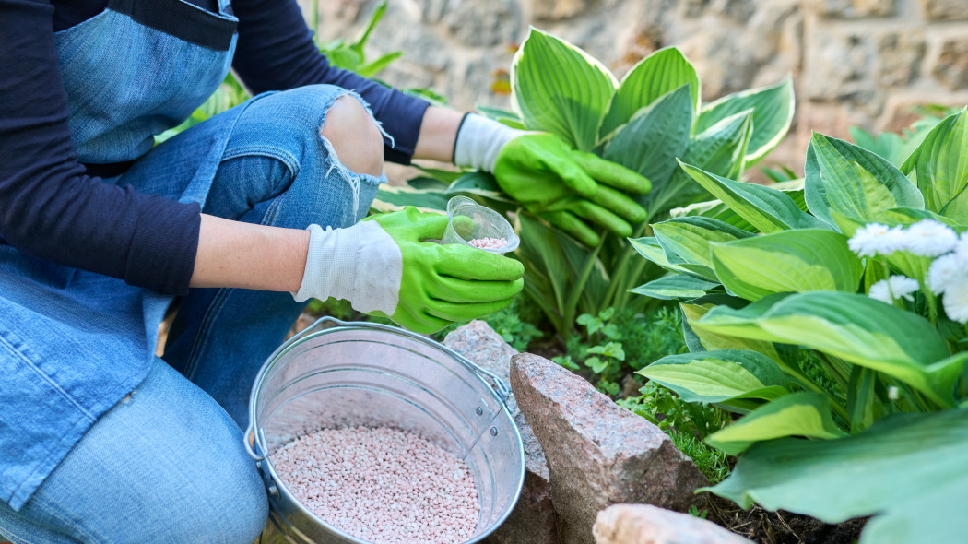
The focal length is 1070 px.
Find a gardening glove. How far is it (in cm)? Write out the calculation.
Position in the image: (407, 272)
Edges: (307, 256), (520, 288)
Size in the image = √((520 - 307)² + (288 - 256)²) = 215 px
Actual size ≈ 19.4 cm
Depth = focal length × actual size / size in the image = 1070 × 19.4 / 215 = 96.5 cm
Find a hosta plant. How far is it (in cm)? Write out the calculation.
Position in the image: (624, 138)
Edges: (383, 202), (787, 80)
Size in the image = √((787 - 383)² + (202 - 80)²) = 422 px
Actual size ≈ 49.9 cm
Depth = focal length × actual size / size in the image = 1070 × 49.9 / 422 = 126.5 cm
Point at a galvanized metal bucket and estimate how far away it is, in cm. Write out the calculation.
Position in the image: (381, 396)
Edges: (249, 401), (516, 428)
Size in the image = √((516 - 249)² + (428 - 401)²) = 268 px
Actual size ≈ 26.6 cm
Depth = focal length × actual size / size in the image = 1070 × 26.6 / 268 = 106.2 cm
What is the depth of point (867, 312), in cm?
74.0
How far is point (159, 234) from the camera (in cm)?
88.8
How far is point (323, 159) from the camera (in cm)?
104.1
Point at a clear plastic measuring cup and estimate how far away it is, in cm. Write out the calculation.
Position in the image: (478, 228)
Edges: (447, 213), (517, 245)
Size in the image = √((517 - 447)² + (245 - 213)²) = 77 px
Actual size ≈ 7.3 cm
Depth = focal length × actual size / size in the image = 1070 × 7.3 / 77 = 101.4 cm
